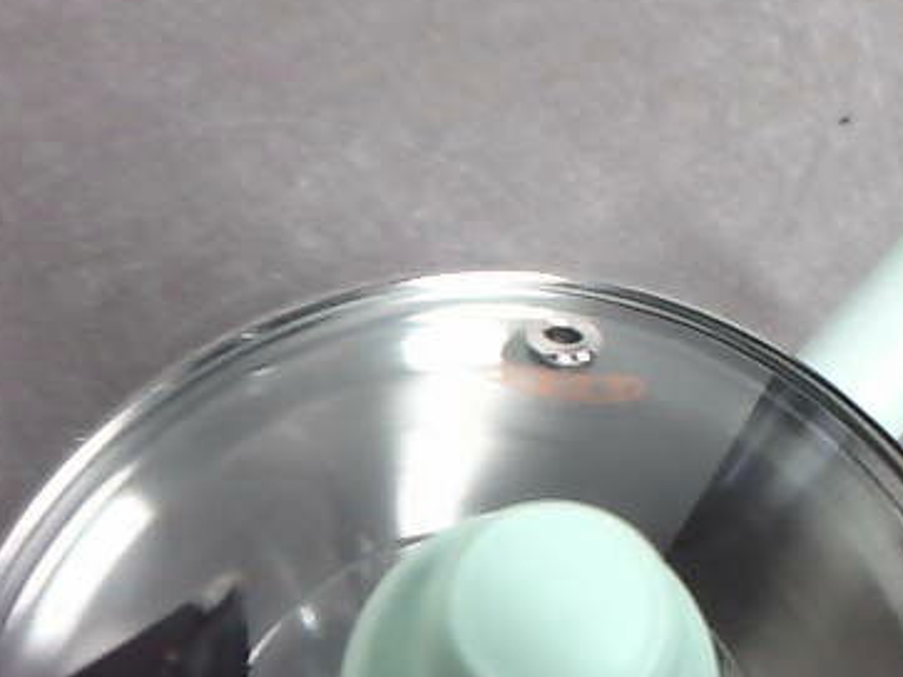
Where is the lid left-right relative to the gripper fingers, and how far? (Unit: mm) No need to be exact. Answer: Left by 42 millimetres.
